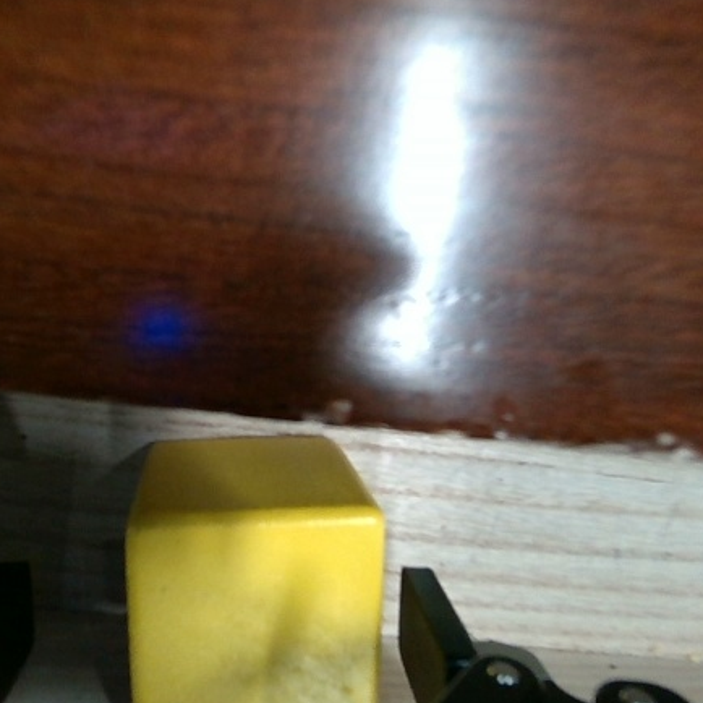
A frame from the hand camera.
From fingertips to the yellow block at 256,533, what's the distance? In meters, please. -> 0.055
